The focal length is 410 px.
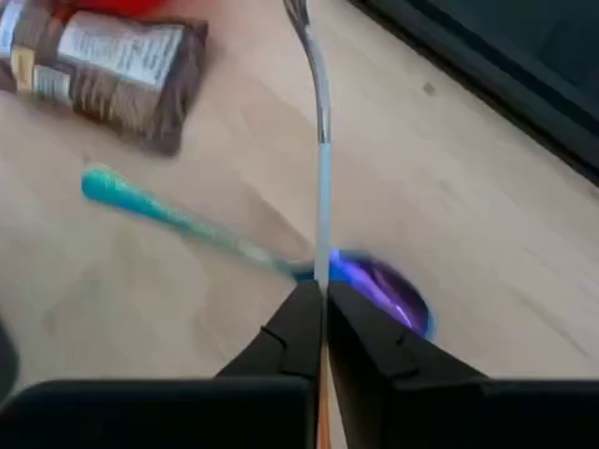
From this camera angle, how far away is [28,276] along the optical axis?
23.2 cm

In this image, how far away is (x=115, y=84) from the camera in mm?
218

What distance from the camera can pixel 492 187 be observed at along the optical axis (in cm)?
20.2

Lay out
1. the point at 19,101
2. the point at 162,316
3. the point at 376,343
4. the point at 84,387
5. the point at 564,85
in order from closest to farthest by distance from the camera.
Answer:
the point at 84,387, the point at 376,343, the point at 564,85, the point at 162,316, the point at 19,101

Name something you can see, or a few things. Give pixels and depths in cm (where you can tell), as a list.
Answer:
- thin metal spoon (323, 115)
- teal spoon (192, 225): 22.2 cm

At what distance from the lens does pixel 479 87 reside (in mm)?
207

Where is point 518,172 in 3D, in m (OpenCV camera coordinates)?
(0.107, -0.025, 0.201)

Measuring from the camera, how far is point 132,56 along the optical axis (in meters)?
0.220

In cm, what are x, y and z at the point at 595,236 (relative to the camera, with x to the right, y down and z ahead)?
(13.8, 0.6, 19.3)

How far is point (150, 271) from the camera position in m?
0.222

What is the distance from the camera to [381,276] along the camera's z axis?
179 millimetres

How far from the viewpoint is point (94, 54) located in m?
0.218

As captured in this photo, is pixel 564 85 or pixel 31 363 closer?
pixel 564 85

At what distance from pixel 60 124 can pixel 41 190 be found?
0.140 feet

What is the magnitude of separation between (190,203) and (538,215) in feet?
0.584

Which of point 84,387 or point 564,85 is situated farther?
point 564,85

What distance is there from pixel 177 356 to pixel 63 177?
12.9 centimetres

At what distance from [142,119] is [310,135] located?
9.4 centimetres
